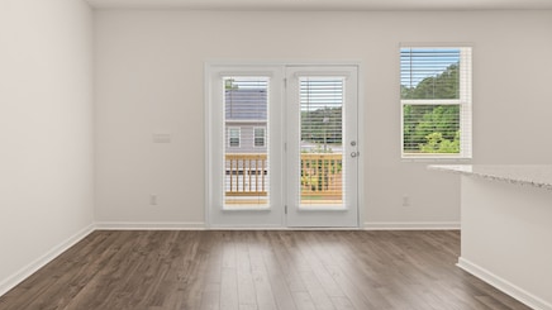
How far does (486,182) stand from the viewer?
3522mm

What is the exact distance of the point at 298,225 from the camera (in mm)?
5076

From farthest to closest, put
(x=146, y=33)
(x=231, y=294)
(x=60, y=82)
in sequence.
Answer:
(x=146, y=33), (x=60, y=82), (x=231, y=294)

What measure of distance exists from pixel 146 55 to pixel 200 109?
95 cm

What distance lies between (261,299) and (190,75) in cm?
293

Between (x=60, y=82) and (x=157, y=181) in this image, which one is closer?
(x=60, y=82)

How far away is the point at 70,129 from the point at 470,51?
4.87 m

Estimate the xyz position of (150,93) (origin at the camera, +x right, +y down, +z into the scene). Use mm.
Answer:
(-1568, -770, 4778)

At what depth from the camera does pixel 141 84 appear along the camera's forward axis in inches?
187

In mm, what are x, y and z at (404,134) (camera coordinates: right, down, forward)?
(1593, -264, 5246)

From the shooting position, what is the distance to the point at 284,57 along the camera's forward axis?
16.3ft

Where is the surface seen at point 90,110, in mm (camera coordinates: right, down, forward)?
(-2246, -535, 4587)

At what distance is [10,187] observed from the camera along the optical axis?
290 centimetres

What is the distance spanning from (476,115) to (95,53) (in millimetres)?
4798

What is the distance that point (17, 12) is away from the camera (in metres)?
2.92

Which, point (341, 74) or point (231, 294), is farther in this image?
point (341, 74)

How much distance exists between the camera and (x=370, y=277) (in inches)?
136

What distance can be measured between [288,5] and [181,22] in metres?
1.31

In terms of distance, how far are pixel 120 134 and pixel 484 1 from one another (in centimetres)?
460

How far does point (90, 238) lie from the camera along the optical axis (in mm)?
4368

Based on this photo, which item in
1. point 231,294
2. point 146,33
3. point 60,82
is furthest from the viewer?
point 146,33

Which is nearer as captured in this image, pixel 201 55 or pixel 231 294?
pixel 231 294

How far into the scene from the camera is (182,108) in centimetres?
483
